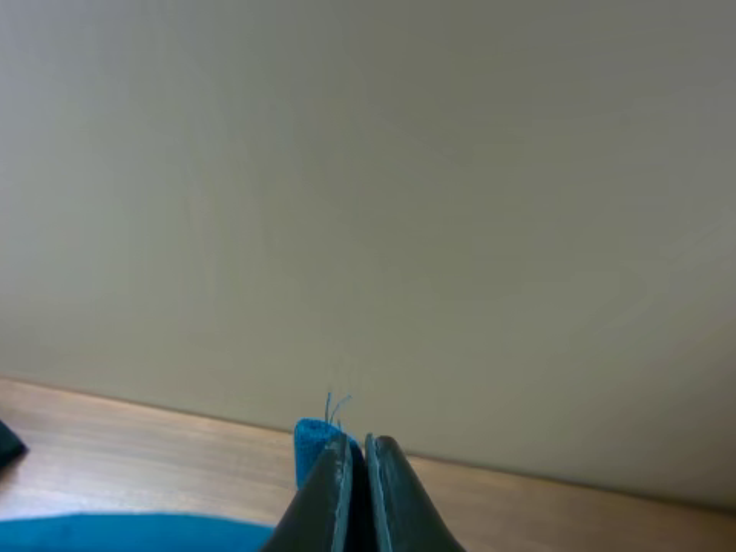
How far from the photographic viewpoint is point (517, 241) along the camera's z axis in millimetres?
509

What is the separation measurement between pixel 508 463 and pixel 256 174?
54.4cm

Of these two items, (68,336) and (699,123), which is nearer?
(699,123)

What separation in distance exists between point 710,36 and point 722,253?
204mm

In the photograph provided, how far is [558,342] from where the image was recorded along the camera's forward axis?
1.896 feet

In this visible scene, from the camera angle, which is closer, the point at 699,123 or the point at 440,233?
the point at 699,123

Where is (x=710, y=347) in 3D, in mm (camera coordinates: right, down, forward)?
(373, 78, 535)

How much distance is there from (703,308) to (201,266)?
0.571 m

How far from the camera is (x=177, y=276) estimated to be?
651 mm

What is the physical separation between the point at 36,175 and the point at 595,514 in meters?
0.869

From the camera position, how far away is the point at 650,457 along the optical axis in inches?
25.91

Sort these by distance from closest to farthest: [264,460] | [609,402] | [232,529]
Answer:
[609,402] < [232,529] < [264,460]

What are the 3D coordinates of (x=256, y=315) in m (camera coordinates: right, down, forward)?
(-0.147, 0.052, 0.662)

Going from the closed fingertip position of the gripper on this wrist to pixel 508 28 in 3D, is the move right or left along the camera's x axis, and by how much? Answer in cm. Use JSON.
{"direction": "right", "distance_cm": 11.2}

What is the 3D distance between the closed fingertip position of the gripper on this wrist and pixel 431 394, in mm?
604

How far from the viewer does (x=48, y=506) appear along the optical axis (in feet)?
2.343

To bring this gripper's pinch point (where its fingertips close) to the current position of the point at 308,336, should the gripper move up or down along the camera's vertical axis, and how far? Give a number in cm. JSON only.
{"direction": "down", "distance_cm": 4.6}

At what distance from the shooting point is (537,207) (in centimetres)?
48.1

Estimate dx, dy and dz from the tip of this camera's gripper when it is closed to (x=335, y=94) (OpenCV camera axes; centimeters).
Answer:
(-3.0, -20.3, 36.4)

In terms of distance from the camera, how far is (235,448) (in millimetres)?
797

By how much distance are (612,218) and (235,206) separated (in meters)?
0.394

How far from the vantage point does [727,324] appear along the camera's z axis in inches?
20.14

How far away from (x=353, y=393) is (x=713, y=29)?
567 mm

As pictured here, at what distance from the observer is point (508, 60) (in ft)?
1.334

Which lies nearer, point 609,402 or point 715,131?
point 715,131

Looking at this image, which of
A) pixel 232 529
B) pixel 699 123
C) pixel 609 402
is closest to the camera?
pixel 699 123

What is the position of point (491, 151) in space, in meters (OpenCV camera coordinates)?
(0.114, -0.115, 0.457)
